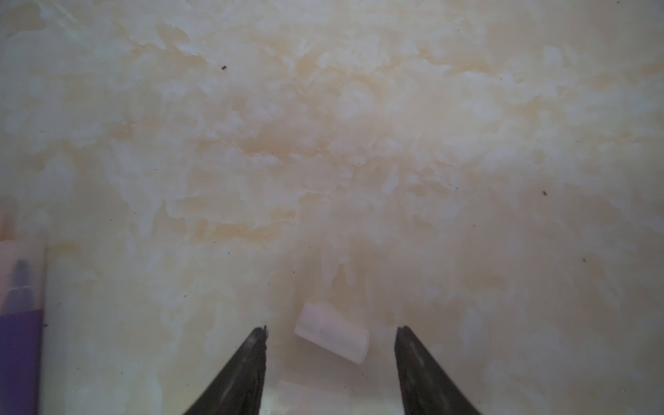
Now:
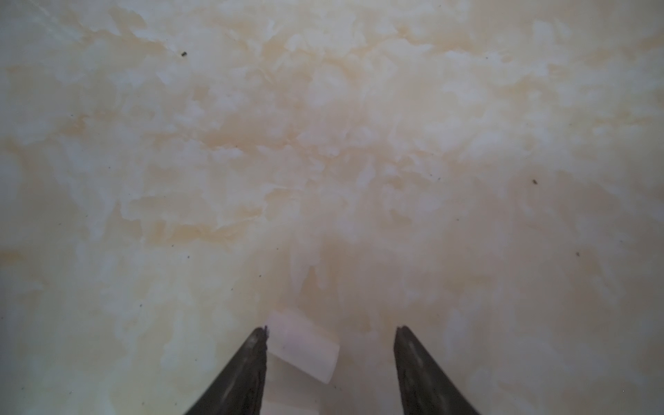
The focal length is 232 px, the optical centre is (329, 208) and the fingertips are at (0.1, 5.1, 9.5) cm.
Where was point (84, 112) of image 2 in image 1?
[133, 119]
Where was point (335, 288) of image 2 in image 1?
[362, 284]
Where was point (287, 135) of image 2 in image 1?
[319, 144]
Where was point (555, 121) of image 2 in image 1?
[563, 138]
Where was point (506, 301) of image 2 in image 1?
[518, 301]
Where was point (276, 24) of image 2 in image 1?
[308, 42]
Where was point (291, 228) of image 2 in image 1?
[322, 229]
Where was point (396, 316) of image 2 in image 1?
[416, 312]
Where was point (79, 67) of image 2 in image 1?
[127, 77]
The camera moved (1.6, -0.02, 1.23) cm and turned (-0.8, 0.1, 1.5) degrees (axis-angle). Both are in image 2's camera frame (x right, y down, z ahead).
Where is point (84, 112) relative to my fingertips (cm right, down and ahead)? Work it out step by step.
Same point in image 1: (133, 119)
Lens distortion: small
Without the rotation = (133, 119) rotated by (0.8, -0.1, -1.5) degrees = (129, 120)
Parallax in x = 129 - 84 = 45 px
Pixels from centre = 129 - 329 = -200 px
Depth = (focal length * move right - pixels from centre * move ahead) / parallax = (232 * 1.6 - (-200) * 1.23) / 45 = (371.2 - (-246)) / 45 = 617.2 / 45 = 13.7 cm
Right of the camera ~ -14.5 cm
Down from the camera ~ -5.3 cm
Offset = (right, down, depth) - fingertips = (-14.5, -5.3, 13.7) - (0.1, 5.1, 9.5) = (-14.6, -10.4, 4.2) cm
Between the fingers? no
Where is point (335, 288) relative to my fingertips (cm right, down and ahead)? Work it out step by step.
Same point in image 1: (362, 284)
Lens distortion: small
Without the rotation = (362, 284) rotated by (0.8, -0.1, -1.5) degrees = (363, 280)
Parallax in x = 363 - 335 = 28 px
Pixels from centre = 363 - 329 = 34 px
Depth = (focal length * move right - pixels from centre * move ahead) / parallax = (232 * 1.6 - 34 * 1.23) / 28 = (371.2 - 41.82) / 28 = 329.38 / 28 = 11.8 cm
Right of the camera ~ 0.3 cm
Down from the camera ~ 3.8 cm
Offset = (right, down, depth) - fingertips = (0.3, 3.8, 11.8) - (0.1, 5.1, 9.5) = (0.2, -1.3, 2.3) cm
Between the fingers? no
